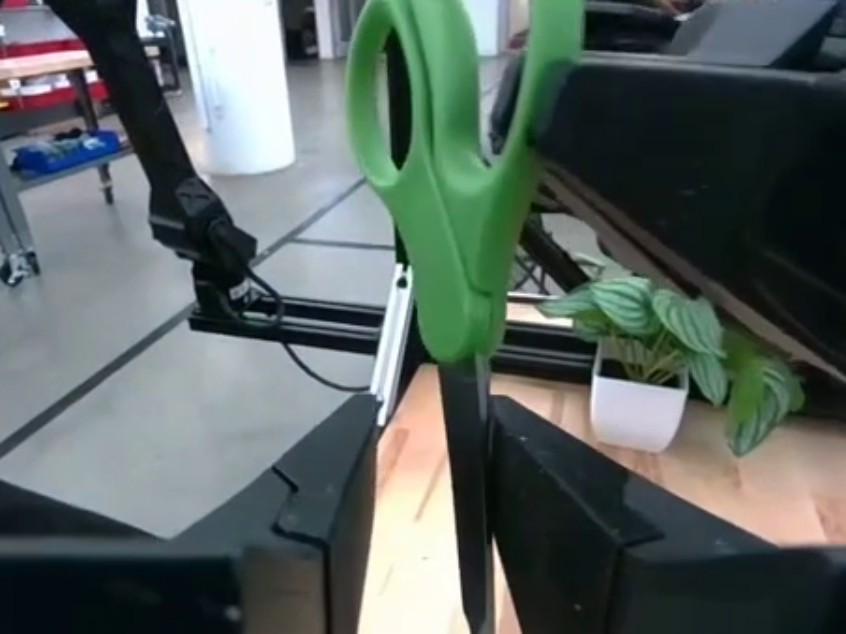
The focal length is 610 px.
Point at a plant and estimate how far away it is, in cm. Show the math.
Pixel: (661, 330)
Edge pixels: (591, 282), (779, 422)
Size in the image = √((779 − 591)² + (422 − 282)²) = 234 px
True size ≈ 16.2 cm
Depth = focal length × true size ÷ size in the image = 610 × 16.2 ÷ 234 = 42.2 cm
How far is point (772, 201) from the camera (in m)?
0.084
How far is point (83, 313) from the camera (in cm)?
291.6
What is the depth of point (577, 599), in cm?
6.7
